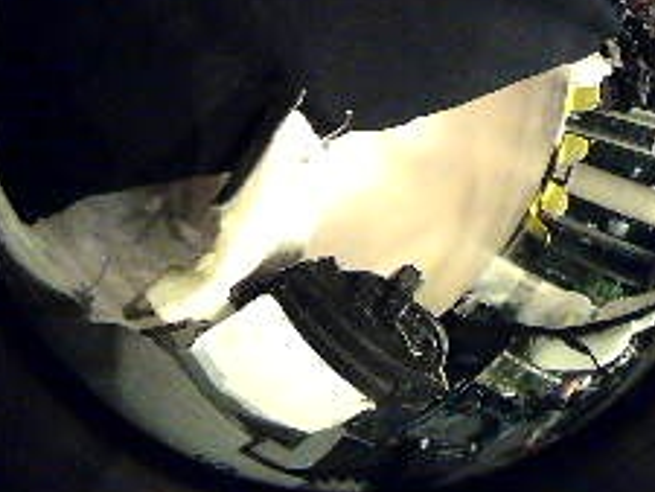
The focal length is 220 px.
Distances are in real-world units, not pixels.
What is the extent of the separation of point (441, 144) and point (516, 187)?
0.734 feet

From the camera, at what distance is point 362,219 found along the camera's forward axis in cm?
12.0

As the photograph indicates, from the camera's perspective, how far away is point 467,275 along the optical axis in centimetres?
31.2

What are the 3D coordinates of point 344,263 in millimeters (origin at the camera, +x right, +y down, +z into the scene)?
(10, 10, 140)

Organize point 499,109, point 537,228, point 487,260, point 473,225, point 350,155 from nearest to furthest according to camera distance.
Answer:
1. point 350,155
2. point 499,109
3. point 473,225
4. point 487,260
5. point 537,228

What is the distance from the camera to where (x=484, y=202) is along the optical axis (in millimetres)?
196

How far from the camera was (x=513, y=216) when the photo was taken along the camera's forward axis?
0.999ft

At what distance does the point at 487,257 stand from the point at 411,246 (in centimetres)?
24.9

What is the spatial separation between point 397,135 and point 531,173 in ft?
1.04

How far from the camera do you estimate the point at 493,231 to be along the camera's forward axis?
10.62 inches

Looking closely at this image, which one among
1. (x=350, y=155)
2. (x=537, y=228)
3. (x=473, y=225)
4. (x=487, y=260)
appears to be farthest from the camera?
(x=537, y=228)

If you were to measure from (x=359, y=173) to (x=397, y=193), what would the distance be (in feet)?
0.11

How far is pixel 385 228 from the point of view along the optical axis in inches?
5.31

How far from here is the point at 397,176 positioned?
11.0cm

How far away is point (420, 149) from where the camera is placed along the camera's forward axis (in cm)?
10.5

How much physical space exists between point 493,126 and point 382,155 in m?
0.12

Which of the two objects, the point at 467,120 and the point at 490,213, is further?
the point at 490,213

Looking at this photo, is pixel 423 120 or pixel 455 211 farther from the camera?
pixel 455 211

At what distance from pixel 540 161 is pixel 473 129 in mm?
285

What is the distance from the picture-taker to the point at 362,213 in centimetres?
11.7

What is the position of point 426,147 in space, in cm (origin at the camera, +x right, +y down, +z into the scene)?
(5.4, -4.9, 10.6)

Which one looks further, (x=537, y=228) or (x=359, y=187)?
(x=537, y=228)

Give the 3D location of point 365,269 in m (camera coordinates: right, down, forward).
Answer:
(0.023, 0.016, 0.155)
